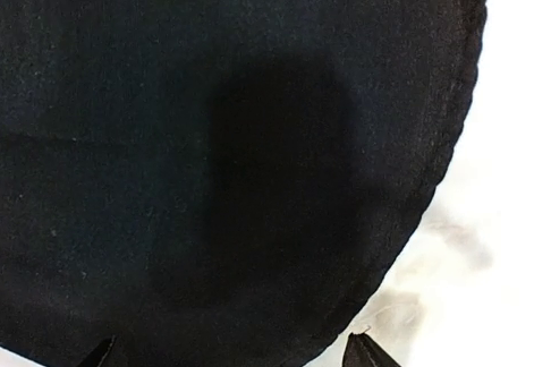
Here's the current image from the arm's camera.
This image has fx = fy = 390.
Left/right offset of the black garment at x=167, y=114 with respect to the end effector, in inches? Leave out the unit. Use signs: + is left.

0.7

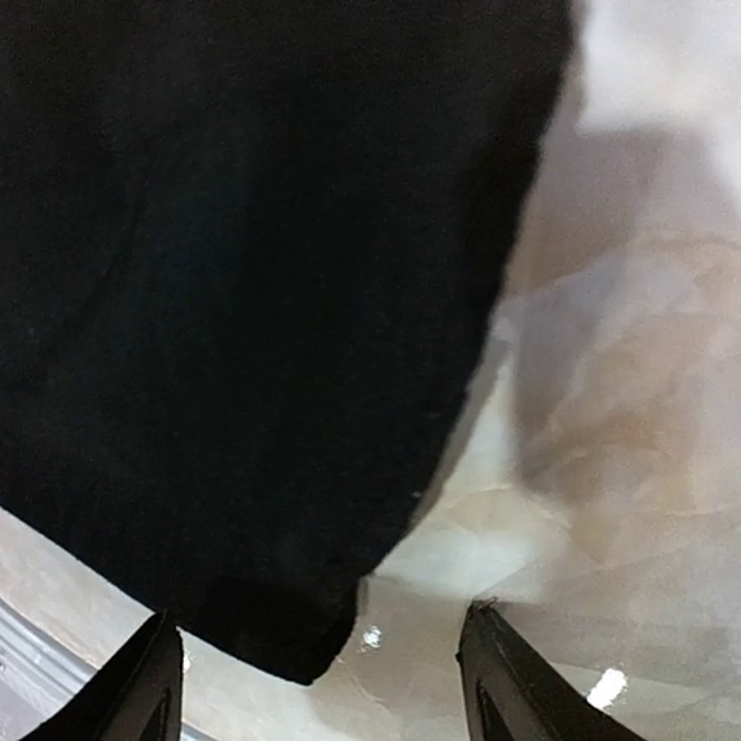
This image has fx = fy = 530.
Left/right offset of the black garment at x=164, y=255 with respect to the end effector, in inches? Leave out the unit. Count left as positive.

1.1

